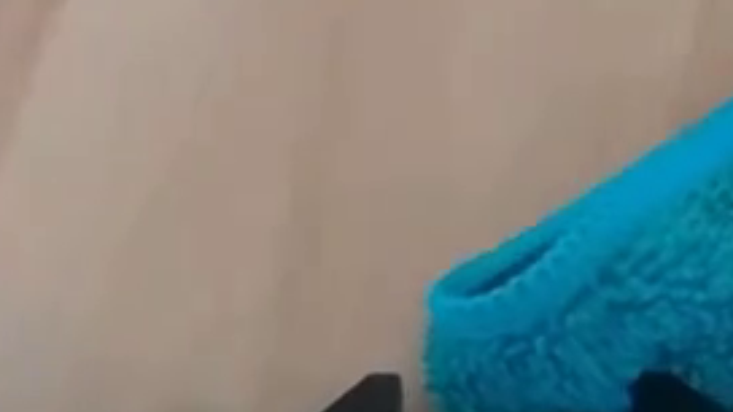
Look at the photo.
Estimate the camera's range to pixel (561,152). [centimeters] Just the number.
11.5
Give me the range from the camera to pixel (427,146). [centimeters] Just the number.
11.7
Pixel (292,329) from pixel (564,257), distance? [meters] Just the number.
0.035
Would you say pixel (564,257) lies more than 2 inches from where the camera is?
yep
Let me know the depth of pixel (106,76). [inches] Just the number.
4.9
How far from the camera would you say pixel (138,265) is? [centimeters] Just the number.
11.4
